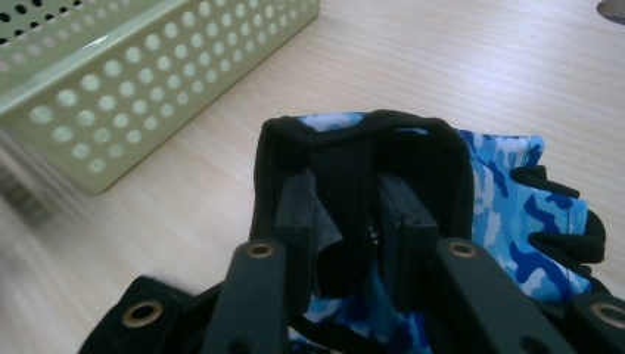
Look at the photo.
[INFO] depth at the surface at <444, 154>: 3.6 inches
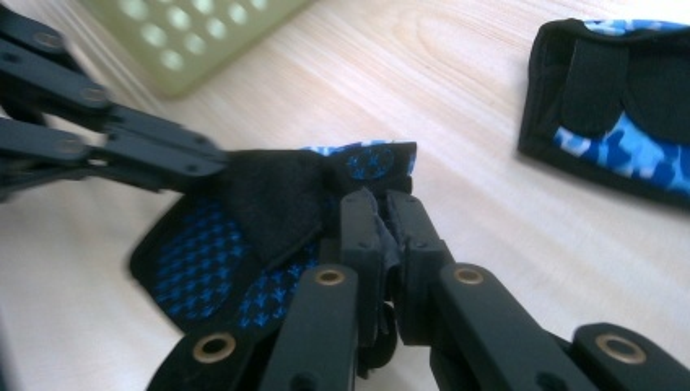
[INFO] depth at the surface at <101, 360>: 5.7 inches
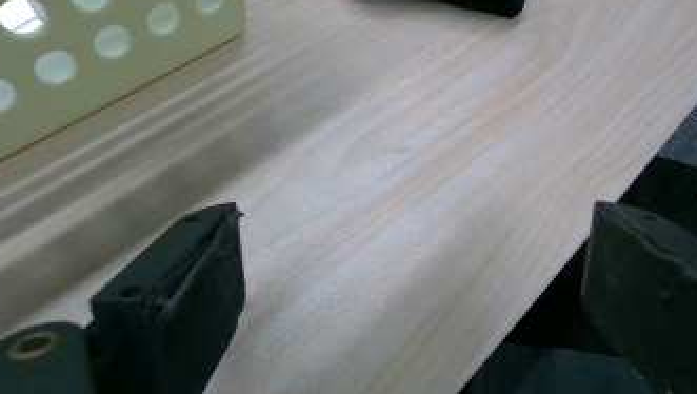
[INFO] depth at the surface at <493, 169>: 5.6 inches
